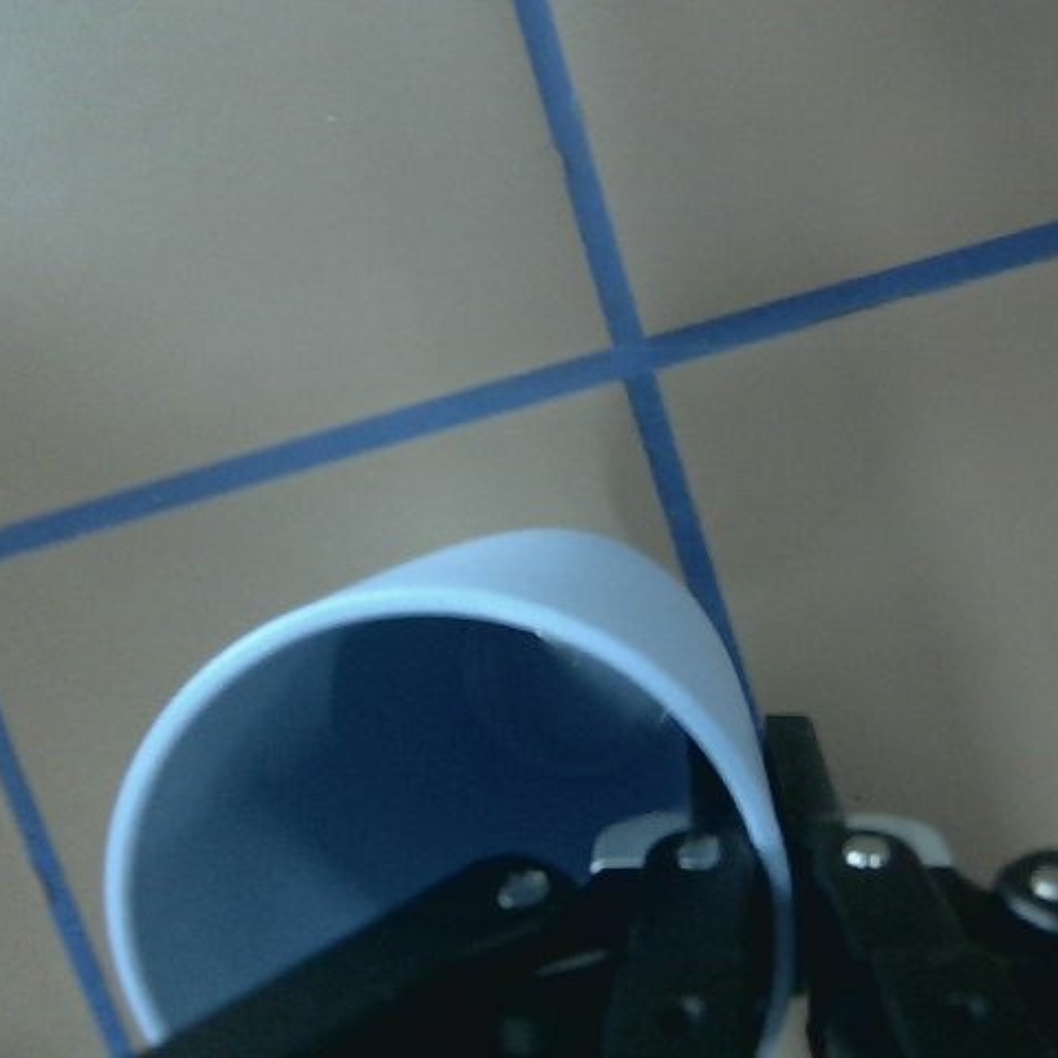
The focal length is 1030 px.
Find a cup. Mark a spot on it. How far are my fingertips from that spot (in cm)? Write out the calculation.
Where the fingertips would meet: at (755, 776), depth: about 15.9 cm
Cup: at (510, 693), depth: about 24.4 cm
Forward = object depth - fingertip depth = 24.4 - 15.9 = 8.5 cm
Right of the fingertips: about -5.2 cm
Down from the fingertips: about 0.1 cm
Total distance = sqrt(forward^2 + right^2 + down^2) = sqrt(8.5^2 + (-5.2)^2 + 0.1^2) = 10.0 cm
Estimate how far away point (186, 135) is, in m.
0.31
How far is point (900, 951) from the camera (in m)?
0.09
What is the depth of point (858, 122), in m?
0.30
